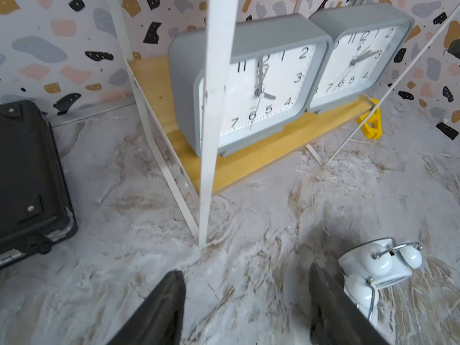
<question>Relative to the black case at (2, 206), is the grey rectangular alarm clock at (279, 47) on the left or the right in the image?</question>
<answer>Right.</answer>
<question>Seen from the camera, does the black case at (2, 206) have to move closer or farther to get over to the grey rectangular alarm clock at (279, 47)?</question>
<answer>Closer.</answer>
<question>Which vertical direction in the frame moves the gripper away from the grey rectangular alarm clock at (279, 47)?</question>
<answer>Down.</answer>
